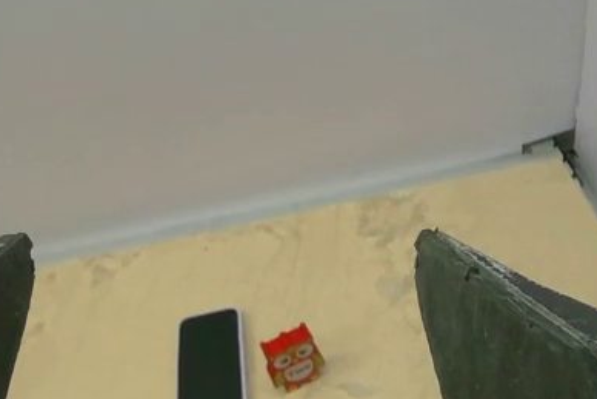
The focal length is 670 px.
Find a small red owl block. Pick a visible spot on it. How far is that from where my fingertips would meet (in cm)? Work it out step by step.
Where the fingertips would meet: pixel (216, 283), depth ≈ 14.8 cm
Small red owl block: pixel (294, 358), depth ≈ 63.4 cm
Ahead = object depth − fingertip depth = 63.4 − 14.8 = 48.6 cm
Right of the fingertips ≈ 6.8 cm
Down from the fingertips ≈ 15.7 cm
Straight-line distance = √(ahead² + right² + down²) = √(48.6² + 6.8² + 15.7²) = 51.5 cm
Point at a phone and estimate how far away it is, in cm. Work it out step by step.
Pixel: (210, 372)
Edge pixels: (177, 375), (246, 375)
Size in pixels = 246 − 177 = 69 px
Real size ≈ 7.4 cm
Distance from the camera = focal length × real size / size in pixels = 670 × 7.4 / 69 = 71.9 cm
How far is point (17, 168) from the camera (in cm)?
84.2
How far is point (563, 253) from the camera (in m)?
0.683
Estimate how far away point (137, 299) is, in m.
0.809
